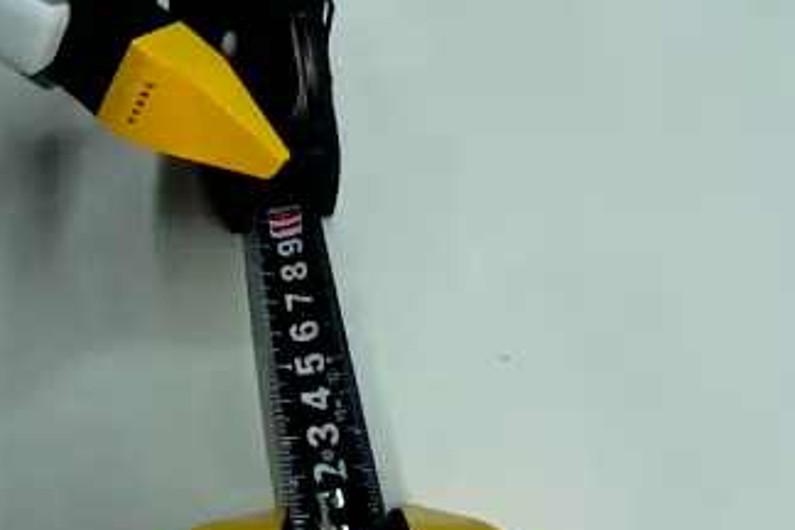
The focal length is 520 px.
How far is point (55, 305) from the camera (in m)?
0.17
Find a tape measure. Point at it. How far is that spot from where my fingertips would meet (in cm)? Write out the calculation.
Where the fingertips would meet: at (343, 503), depth ≈ 12.5 cm
Tape measure: at (322, 460), depth ≈ 12.0 cm
Ahead = object depth − fingertip depth = 12.0 − 12.5 = -0.5 cm
Right of the fingertips ≈ -0.5 cm
Down from the fingertips ≈ -1.5 cm
Distance = √(ahead² + right² + down²) = √((-0.5)² + (-0.5)² + (-1.5)²) = 1.7 cm
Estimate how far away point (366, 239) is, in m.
0.17
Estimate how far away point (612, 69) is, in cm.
21.9
